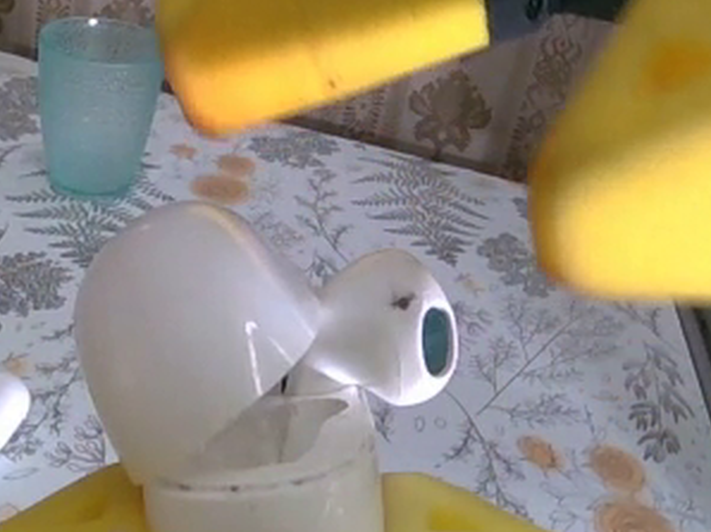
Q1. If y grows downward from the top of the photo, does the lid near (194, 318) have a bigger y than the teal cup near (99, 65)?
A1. yes

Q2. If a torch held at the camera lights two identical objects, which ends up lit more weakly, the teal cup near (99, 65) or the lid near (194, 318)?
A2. the teal cup

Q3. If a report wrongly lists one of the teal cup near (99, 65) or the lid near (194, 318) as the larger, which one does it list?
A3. the lid

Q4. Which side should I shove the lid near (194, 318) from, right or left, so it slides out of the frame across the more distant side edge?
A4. left

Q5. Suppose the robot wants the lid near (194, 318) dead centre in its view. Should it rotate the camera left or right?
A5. left

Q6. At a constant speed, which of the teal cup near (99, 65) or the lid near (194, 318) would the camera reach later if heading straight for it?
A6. the teal cup

